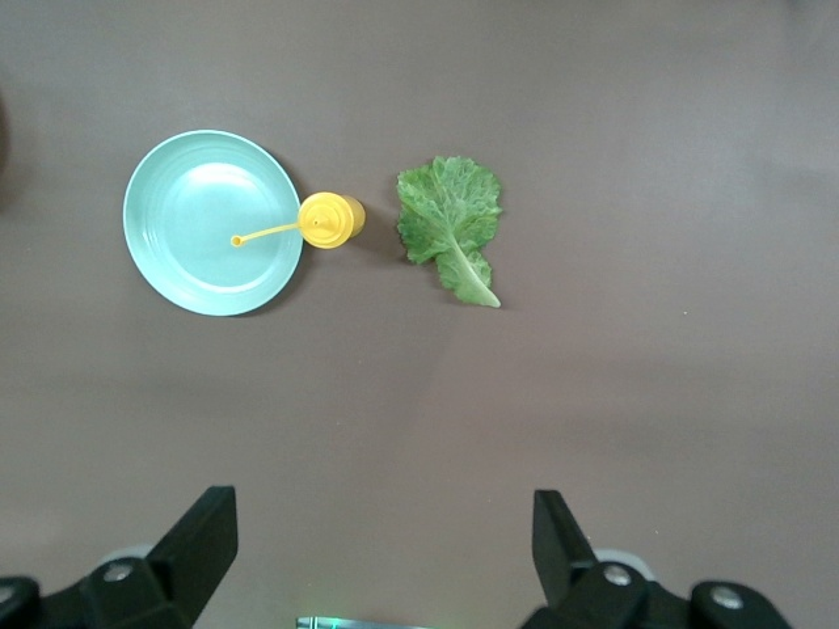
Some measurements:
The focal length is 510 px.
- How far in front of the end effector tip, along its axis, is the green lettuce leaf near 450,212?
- 0.397 m.
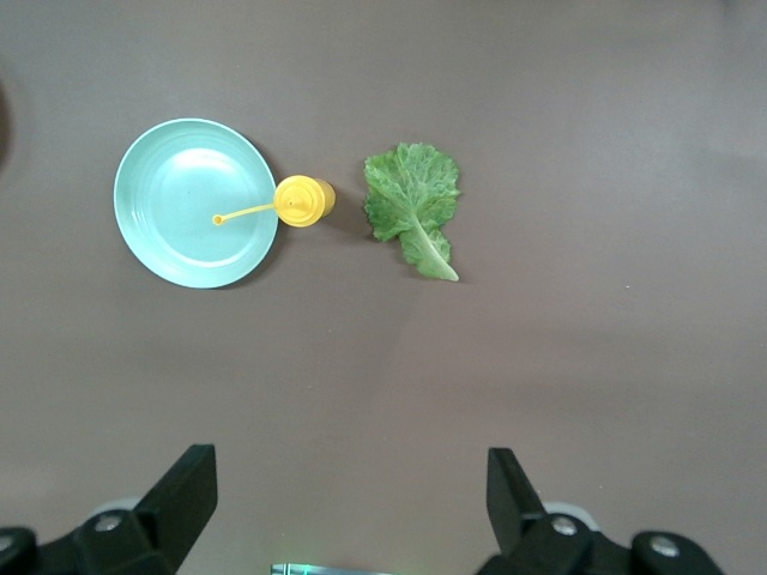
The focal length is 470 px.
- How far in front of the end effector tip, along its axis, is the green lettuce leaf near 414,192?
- 0.398 m.
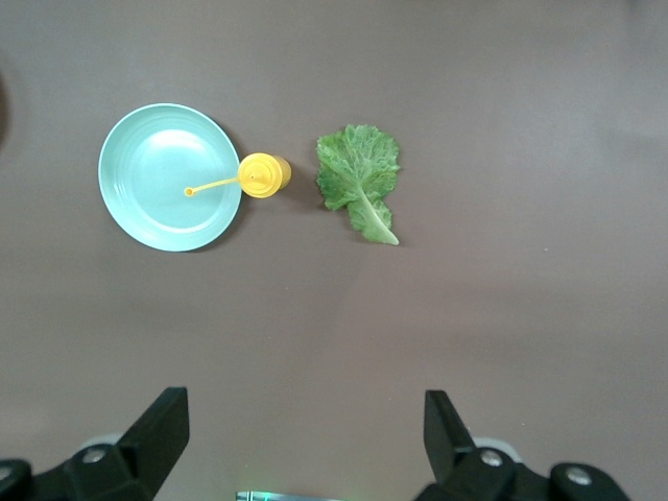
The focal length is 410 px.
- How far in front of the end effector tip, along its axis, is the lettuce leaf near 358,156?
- 0.401 m.
